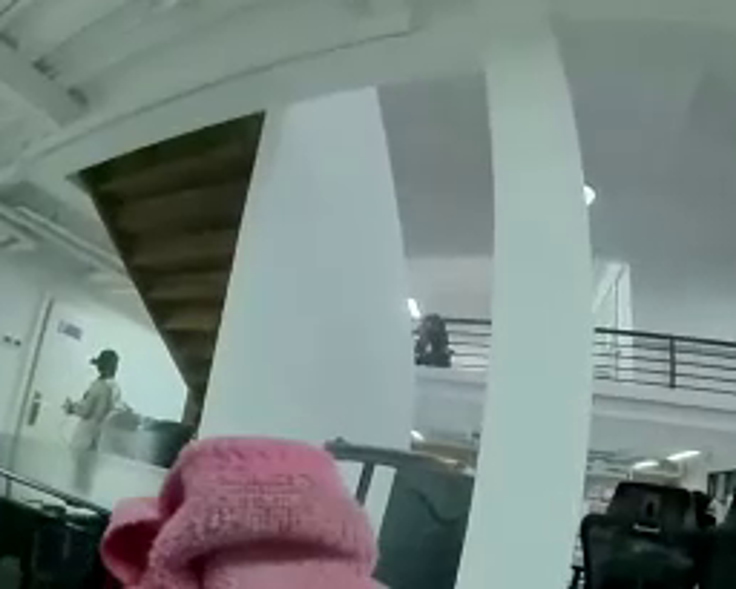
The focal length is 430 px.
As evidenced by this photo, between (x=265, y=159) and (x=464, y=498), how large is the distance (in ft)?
4.640

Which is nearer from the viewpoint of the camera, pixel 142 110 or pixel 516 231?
pixel 516 231

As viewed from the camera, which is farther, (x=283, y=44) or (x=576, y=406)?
(x=283, y=44)

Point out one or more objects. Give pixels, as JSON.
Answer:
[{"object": "cloth", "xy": [240, 535]}]

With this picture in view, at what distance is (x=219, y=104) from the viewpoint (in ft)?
5.836

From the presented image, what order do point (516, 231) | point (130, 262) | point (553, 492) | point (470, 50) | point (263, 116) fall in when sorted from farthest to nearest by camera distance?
point (130, 262) → point (263, 116) → point (470, 50) → point (516, 231) → point (553, 492)

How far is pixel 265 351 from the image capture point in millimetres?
1586

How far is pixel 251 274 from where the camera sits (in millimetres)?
1528

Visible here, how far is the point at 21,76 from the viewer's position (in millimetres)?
1640

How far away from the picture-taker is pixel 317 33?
1565 millimetres

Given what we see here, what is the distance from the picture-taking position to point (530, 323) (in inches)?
37.96

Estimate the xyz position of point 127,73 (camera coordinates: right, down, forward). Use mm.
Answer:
(-1077, -1147, 1866)

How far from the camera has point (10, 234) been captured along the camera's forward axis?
2561 millimetres

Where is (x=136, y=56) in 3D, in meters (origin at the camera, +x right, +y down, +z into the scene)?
(-0.981, -1.173, 1.781)

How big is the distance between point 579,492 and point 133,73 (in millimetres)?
2352

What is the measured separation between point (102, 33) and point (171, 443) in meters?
2.274

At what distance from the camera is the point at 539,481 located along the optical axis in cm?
82.8

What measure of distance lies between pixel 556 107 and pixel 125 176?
2.184 m
